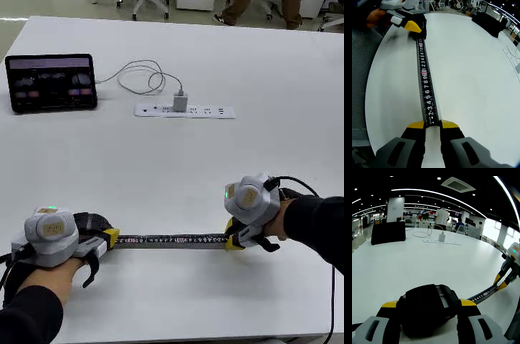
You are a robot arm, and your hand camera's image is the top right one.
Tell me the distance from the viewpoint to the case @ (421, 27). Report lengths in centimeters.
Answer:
16.6 cm
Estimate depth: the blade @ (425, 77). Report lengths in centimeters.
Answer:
14.3 cm
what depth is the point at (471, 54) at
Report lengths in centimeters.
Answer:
18.9 cm
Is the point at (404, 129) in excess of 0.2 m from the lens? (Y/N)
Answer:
N
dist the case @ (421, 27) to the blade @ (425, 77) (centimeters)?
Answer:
15.4 cm
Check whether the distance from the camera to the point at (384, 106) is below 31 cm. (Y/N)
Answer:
Y
